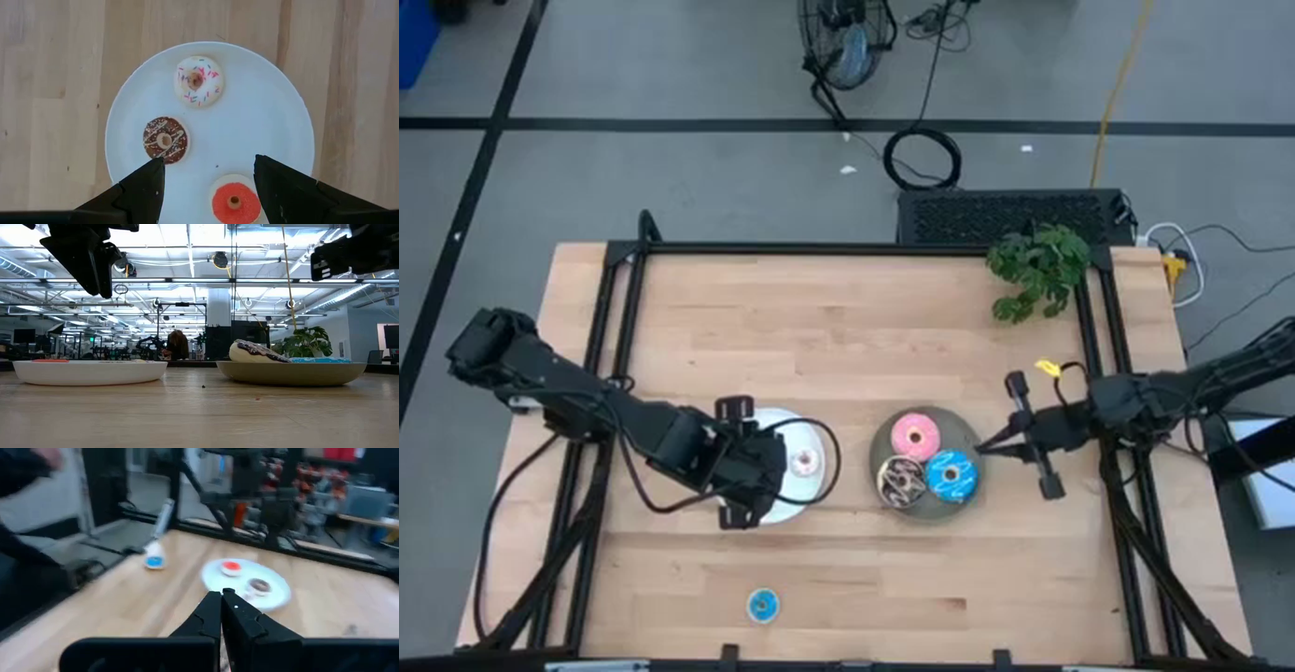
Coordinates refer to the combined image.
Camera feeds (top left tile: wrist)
Q: How far are the fingers' ends from the white plate at column 287, row 121 in centimeters? No need to be exact. Digits only.
A: 13
